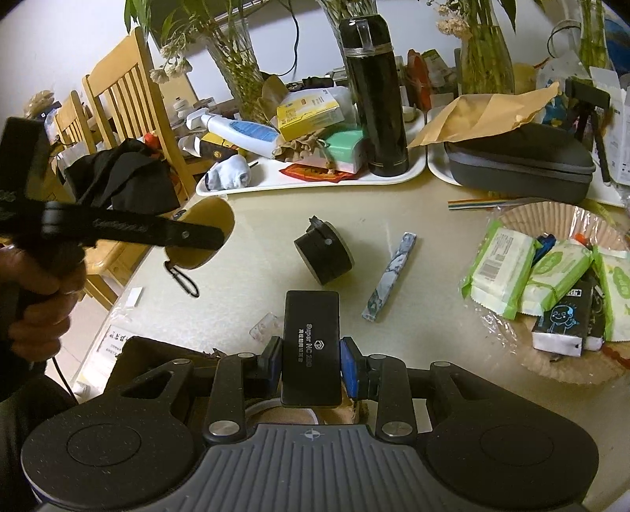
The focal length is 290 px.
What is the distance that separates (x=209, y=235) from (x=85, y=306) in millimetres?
1554

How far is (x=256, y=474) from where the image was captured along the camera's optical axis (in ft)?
0.144

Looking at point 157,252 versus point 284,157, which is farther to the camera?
point 157,252

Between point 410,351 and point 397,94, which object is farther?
point 397,94

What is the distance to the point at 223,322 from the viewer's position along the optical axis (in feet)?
1.102

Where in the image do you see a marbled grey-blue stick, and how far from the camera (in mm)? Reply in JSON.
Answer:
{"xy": [390, 288], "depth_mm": 290}

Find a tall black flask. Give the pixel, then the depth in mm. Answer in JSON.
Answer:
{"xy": [374, 99], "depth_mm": 331}

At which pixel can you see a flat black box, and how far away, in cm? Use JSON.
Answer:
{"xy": [312, 347], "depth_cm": 13.6}

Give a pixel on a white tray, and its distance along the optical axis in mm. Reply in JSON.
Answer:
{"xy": [315, 183], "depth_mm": 428}

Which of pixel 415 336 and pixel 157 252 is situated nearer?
pixel 415 336

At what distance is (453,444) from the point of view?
0.161 feet

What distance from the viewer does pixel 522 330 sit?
0.210 metres

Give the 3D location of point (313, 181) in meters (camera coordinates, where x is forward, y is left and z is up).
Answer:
(0.452, -0.003, 0.145)

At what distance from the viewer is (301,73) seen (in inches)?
36.78

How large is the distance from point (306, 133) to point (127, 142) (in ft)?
2.048

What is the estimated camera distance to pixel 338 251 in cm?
28.9

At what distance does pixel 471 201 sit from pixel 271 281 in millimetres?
275

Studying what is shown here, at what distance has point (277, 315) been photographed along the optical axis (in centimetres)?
32.1

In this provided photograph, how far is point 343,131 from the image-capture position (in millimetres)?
419

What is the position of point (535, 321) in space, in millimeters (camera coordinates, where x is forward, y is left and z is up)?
(206, -201, -43)

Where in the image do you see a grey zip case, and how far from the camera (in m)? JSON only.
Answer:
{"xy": [520, 162], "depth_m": 0.257}

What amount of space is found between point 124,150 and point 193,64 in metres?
0.629
